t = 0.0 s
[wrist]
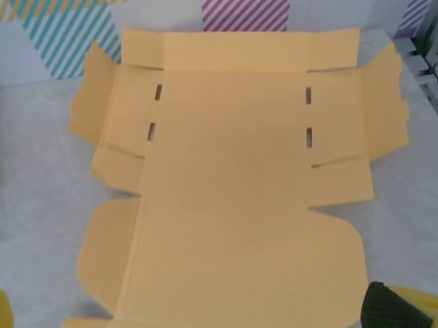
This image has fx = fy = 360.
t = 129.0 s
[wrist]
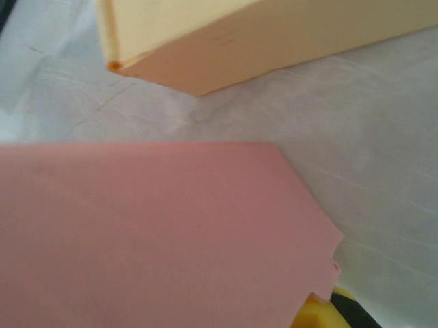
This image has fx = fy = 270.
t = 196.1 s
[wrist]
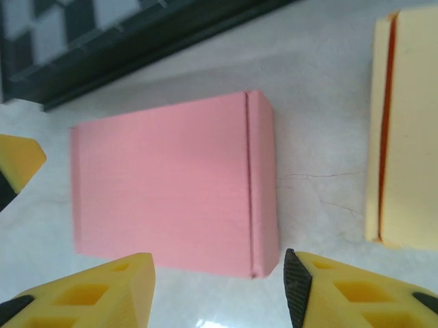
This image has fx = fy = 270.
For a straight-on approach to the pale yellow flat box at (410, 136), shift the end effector 81 millimeters to the right and 33 millimeters up.
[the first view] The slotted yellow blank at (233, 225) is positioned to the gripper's right.
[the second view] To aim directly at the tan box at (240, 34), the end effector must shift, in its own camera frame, up.
